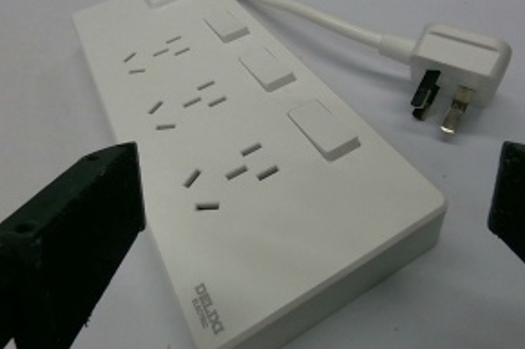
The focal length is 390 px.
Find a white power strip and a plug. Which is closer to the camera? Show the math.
White power strip: at (295, 210), depth ≈ 12.3 cm
Plug: at (457, 58), depth ≈ 15.3 cm
Comparison: 12.3 < 15.3
Closer to the camera: white power strip
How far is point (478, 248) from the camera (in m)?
0.134
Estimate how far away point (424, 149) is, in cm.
16.5
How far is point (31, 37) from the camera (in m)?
0.266
